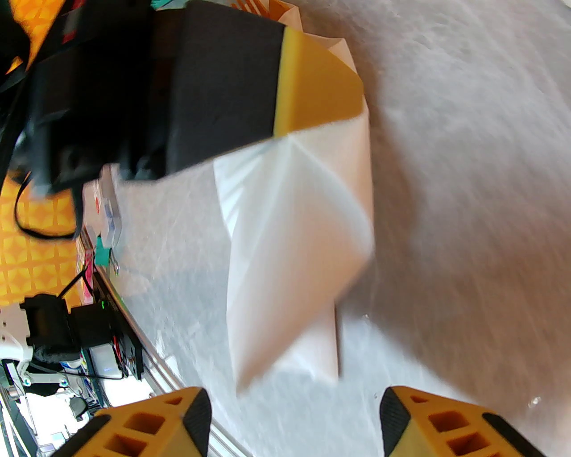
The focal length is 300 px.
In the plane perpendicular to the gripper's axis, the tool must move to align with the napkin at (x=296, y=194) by 1 mm right and 51 mm up.
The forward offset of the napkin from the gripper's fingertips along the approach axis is 49 mm.
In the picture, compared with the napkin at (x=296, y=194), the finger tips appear lower.
